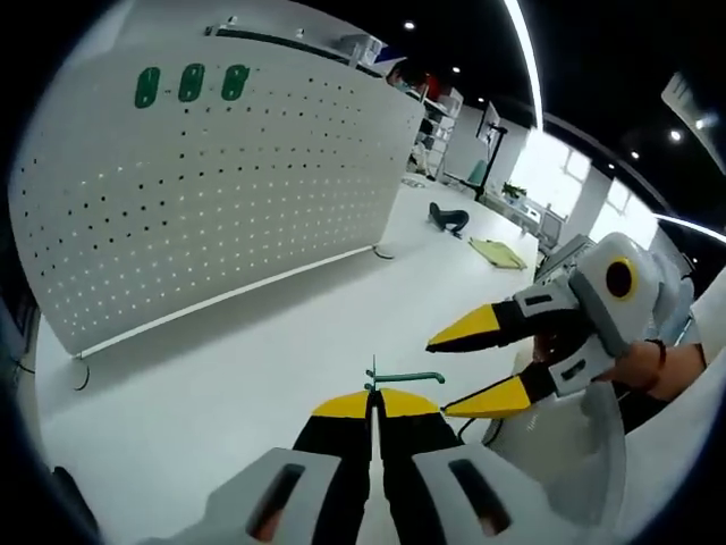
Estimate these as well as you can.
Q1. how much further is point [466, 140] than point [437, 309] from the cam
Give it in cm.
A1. 398.3 cm

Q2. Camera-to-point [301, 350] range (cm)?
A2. 31.3 cm

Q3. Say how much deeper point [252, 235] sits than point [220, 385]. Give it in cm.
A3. 9.0 cm

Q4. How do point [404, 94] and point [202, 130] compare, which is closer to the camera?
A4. point [202, 130]

